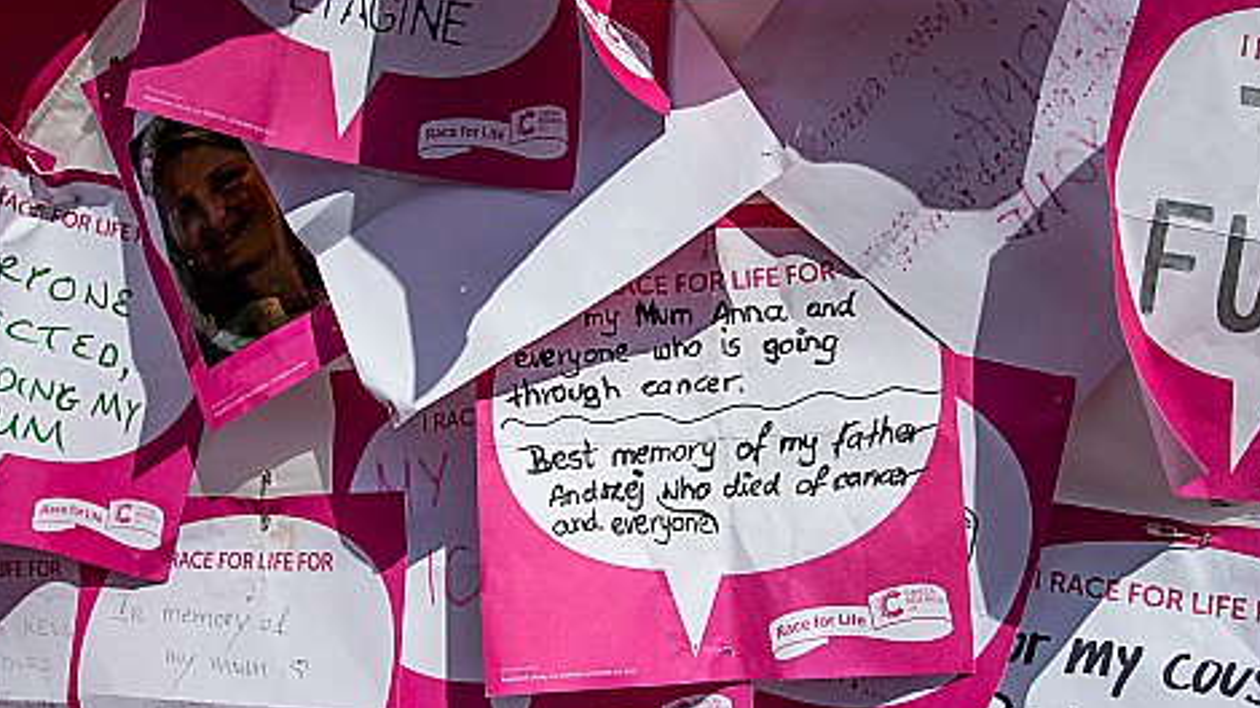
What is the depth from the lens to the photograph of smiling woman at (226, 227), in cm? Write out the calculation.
Opposite edges: (152, 117), (250, 345)
Physical size across the line of sight ≈ 14.0 cm
Size in the image = √((250 - 152)² + (345 - 117)²) = 248 px
Focal length ≈ 1530 px
Distance = focal length · physical size / size in the image = 1530 · 14.0 / 248 = 86.4 cm
